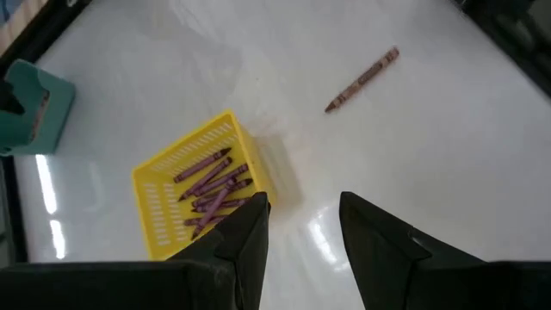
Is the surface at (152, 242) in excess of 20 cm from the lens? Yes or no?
yes
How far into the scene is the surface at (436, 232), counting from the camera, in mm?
231 mm
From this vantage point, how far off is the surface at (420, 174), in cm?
24.2 cm
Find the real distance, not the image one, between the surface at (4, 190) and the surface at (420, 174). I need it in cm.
67.8 cm
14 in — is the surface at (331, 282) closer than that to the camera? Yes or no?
yes
